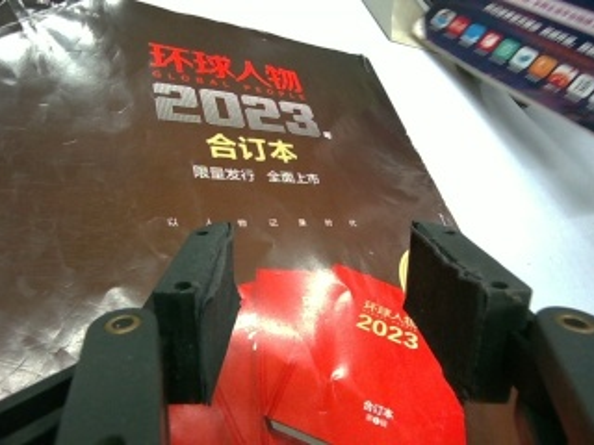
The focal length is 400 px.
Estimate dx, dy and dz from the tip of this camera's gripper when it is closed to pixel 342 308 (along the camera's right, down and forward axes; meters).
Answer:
(0.009, 0.025, 0.037)

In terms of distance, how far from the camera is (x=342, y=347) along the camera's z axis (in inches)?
5.55

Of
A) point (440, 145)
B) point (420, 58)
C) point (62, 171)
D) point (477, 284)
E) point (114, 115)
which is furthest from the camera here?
point (420, 58)

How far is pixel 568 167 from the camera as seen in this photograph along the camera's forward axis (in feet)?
1.072

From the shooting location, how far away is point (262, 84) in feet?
0.674

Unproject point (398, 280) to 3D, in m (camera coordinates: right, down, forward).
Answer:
(0.043, 0.025, 0.171)

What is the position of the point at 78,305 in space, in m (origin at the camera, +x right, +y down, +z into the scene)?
(-0.061, 0.023, 0.111)

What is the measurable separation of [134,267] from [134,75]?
0.091 meters

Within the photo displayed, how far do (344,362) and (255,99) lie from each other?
0.128m

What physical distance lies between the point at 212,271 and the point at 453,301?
0.157ft

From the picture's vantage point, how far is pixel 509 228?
0.234 metres

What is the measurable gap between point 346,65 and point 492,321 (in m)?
0.219

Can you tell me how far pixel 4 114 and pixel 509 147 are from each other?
0.995ft

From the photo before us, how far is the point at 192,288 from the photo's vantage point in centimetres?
6.9

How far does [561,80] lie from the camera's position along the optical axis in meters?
0.287

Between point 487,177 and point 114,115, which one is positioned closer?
point 114,115

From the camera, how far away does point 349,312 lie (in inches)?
5.93

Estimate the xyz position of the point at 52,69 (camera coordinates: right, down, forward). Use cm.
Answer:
(-9.4, -5.9, 15.2)

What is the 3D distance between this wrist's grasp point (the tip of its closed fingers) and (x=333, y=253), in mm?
51

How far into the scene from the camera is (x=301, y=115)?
205 mm

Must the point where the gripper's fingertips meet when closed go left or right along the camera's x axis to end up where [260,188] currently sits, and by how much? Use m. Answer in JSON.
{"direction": "left", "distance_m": 0.022}

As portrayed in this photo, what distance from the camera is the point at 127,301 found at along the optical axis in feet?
0.386

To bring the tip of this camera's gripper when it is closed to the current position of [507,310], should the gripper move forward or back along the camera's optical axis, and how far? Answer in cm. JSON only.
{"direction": "back", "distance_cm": 4.4}

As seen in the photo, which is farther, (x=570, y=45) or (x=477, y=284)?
(x=570, y=45)

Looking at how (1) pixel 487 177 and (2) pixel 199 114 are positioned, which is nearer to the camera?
(2) pixel 199 114

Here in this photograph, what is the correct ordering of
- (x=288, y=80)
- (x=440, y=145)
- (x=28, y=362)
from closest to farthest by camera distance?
1. (x=28, y=362)
2. (x=288, y=80)
3. (x=440, y=145)
